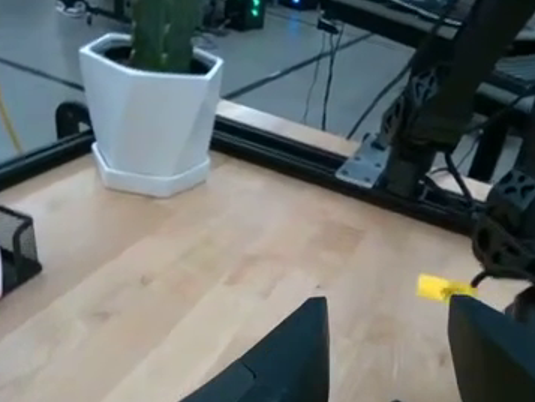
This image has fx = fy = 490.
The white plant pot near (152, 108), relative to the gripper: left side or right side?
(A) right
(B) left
B
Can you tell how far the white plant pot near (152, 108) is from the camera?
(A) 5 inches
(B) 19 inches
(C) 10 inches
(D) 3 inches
B
